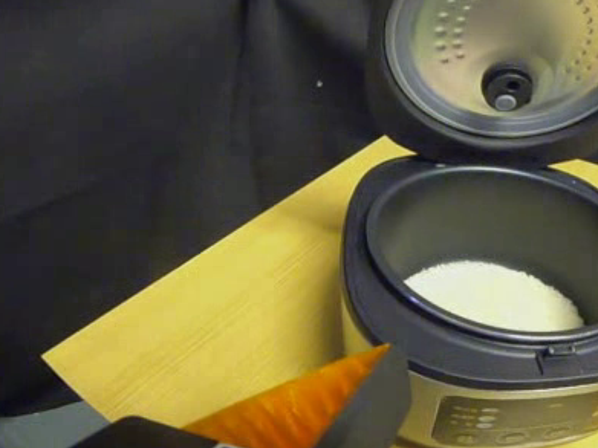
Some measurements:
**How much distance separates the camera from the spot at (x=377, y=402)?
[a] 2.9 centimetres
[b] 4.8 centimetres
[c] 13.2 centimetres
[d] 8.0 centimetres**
[c]

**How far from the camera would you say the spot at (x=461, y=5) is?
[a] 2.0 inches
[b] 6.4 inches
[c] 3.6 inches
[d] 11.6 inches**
[d]

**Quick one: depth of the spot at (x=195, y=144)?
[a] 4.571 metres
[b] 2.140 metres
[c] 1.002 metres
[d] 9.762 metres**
[c]

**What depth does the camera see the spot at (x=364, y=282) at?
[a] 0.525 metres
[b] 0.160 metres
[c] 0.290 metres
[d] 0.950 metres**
[c]

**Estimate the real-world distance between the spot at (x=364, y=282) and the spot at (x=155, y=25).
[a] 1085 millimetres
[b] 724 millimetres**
[b]

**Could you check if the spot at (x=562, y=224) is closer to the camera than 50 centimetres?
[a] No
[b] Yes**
[b]

